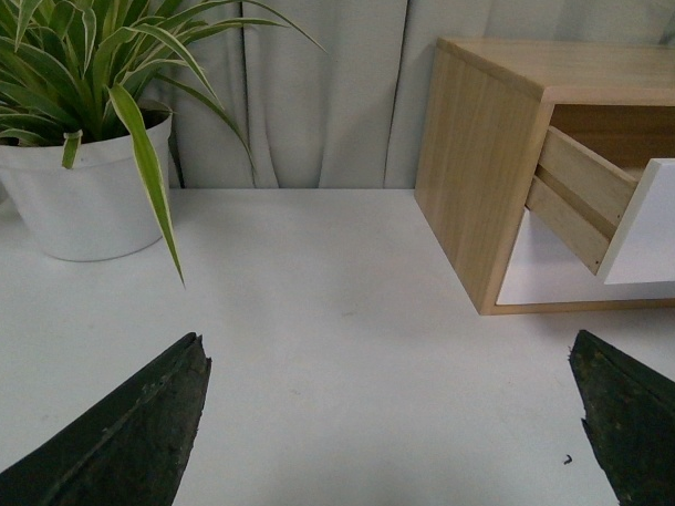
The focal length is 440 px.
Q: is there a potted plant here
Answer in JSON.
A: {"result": true}
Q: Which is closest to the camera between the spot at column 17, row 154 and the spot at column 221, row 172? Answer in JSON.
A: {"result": "spot at column 17, row 154"}
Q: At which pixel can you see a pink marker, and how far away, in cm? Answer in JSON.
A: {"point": null, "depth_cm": null}
